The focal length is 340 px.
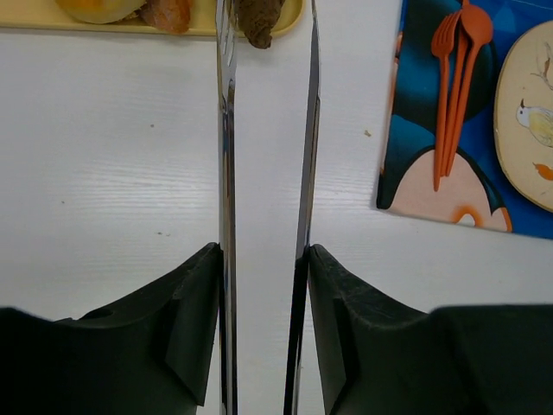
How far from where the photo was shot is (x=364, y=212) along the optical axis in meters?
0.320

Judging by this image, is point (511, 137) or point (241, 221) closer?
point (241, 221)

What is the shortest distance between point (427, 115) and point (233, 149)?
0.628ft

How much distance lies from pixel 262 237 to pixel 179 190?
0.083 meters

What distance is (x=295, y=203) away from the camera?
31.0 cm

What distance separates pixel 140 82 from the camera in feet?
0.952

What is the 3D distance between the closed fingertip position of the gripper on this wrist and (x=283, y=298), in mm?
169

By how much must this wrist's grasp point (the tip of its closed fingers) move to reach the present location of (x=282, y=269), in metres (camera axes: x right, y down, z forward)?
(0.009, 0.035, 0.157)

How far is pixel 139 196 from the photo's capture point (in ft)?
0.945

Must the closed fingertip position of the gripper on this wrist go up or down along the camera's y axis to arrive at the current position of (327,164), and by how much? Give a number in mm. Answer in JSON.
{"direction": "up", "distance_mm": 61}

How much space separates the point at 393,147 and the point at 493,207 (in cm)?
12.1

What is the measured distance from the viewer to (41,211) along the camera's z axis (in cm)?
27.6

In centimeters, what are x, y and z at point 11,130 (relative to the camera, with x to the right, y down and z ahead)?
(-21.9, -6.6, 27.3)

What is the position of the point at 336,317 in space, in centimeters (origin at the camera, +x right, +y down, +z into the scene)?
(1.4, 2.6, 8.2)

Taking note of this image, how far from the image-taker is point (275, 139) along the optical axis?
1.011 feet

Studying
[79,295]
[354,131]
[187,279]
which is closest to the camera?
[187,279]

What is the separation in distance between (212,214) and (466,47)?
0.298 m

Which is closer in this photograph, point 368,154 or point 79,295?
point 79,295

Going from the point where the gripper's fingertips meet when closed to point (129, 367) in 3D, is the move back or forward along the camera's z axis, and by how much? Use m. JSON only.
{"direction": "back", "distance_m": 0.090}

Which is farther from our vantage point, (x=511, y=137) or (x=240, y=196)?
(x=511, y=137)

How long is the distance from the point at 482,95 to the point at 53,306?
0.441 m

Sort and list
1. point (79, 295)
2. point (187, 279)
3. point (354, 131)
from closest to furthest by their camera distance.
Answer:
point (187, 279) < point (79, 295) < point (354, 131)

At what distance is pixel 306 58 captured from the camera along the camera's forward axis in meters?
0.314

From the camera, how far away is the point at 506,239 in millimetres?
344

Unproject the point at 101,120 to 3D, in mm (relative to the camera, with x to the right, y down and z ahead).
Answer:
(-151, -78, 285)

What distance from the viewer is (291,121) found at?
31.1cm

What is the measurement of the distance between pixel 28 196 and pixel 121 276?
0.099m
